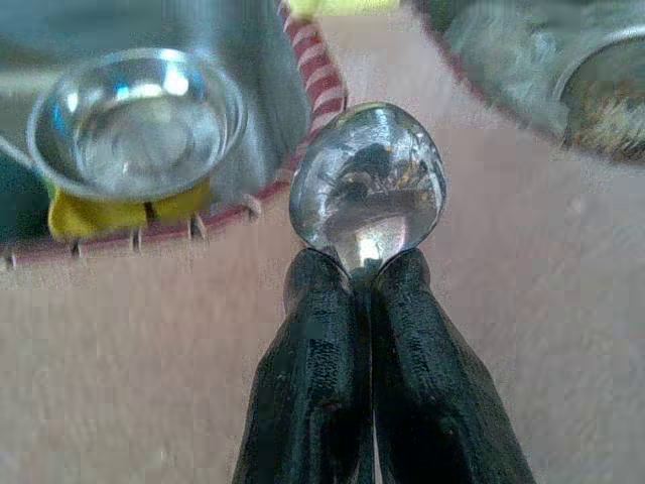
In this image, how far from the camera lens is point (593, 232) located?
6.32 inches

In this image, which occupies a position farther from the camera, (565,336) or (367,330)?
(565,336)

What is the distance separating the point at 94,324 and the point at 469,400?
115mm

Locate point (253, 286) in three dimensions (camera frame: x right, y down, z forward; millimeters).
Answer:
(-25, 16, 136)

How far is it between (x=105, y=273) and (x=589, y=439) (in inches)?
6.24

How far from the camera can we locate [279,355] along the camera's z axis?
0.064 m

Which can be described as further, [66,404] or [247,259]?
[247,259]

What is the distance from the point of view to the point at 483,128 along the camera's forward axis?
19.2 centimetres

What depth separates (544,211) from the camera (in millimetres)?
165

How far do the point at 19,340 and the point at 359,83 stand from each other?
0.176 m

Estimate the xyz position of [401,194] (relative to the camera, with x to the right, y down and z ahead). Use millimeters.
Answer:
(18, -11, 101)

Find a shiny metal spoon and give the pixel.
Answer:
(369, 188)

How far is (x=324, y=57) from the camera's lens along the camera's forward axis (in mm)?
218

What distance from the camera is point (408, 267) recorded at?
8.8cm

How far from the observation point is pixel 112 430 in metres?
0.109

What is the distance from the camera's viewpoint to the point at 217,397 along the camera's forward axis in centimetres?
11.6

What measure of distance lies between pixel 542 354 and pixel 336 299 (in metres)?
0.093
